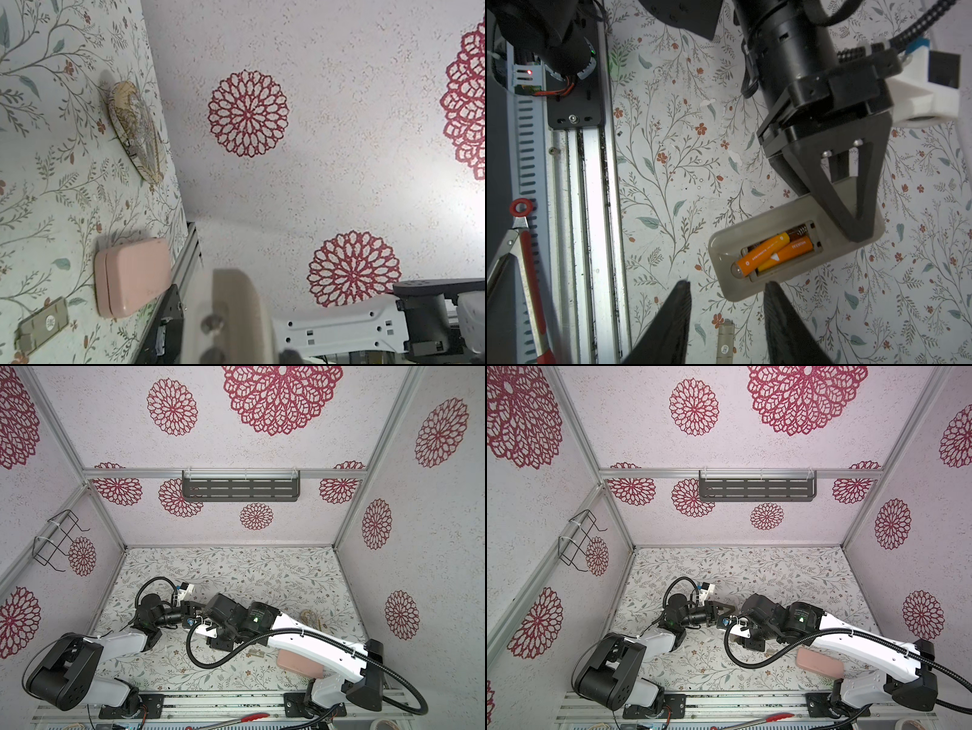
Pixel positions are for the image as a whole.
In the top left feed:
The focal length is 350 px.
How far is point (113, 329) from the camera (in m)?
0.396
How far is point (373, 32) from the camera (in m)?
0.683
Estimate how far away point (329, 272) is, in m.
0.814
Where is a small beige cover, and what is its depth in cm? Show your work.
Pixel: (34, 334)
Endpoints: (17, 344), (67, 307)
Apparent size = sqrt((67 - 17)^2 + (344 - 307)^2) = 62 px
Real size ≈ 5.3 cm
Depth = focal length * real size / apparent size = 350 * 5.3 / 62 = 29.9 cm
